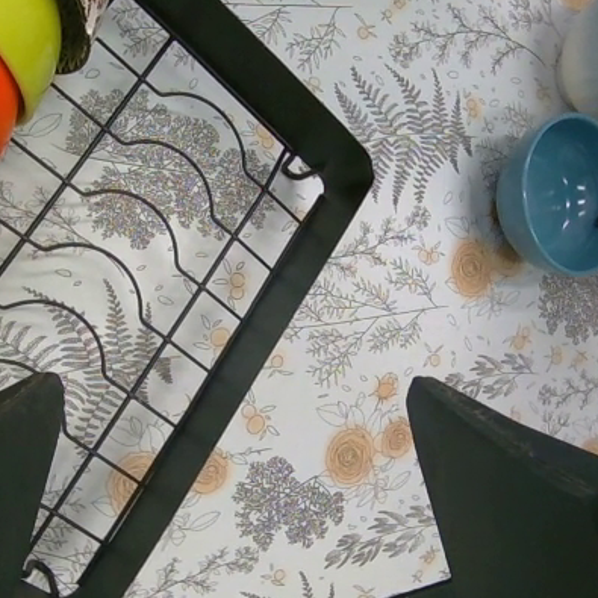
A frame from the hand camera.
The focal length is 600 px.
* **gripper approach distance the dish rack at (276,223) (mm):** 207
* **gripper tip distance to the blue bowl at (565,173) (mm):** 435
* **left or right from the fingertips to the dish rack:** right
